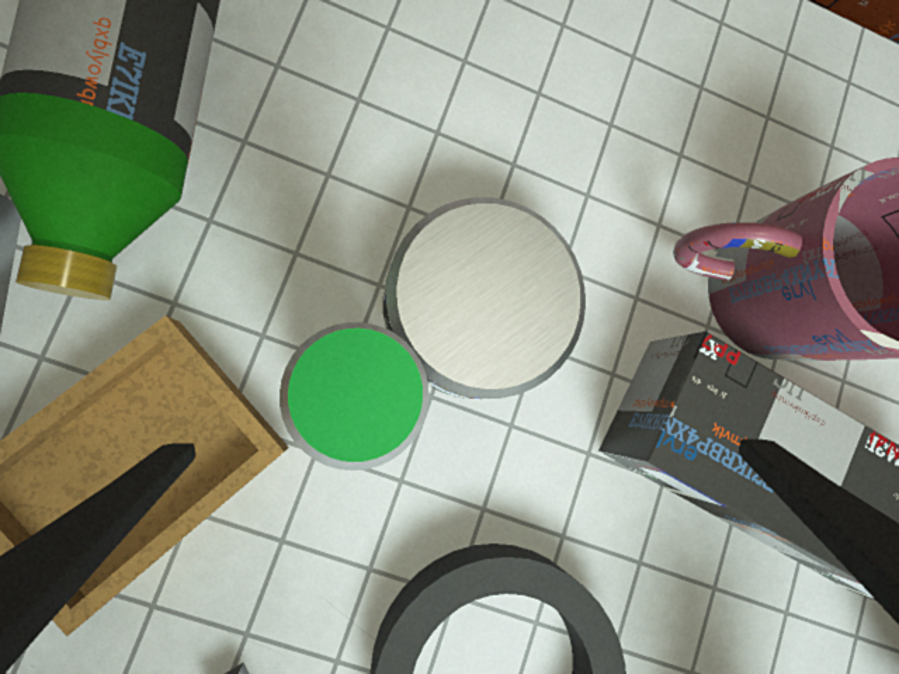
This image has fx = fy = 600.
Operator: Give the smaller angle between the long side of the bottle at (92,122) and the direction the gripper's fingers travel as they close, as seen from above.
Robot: 82 deg
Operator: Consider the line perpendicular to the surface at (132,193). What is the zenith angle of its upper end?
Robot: 62 deg
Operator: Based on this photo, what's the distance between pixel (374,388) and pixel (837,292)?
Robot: 183 mm
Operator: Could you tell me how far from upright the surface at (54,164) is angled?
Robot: 57 deg
